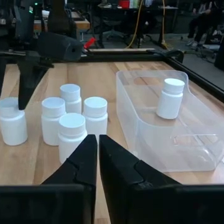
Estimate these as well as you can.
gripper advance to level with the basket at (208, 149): 13.1 centimeters.
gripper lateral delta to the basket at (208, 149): 15.2 centimeters to the right.
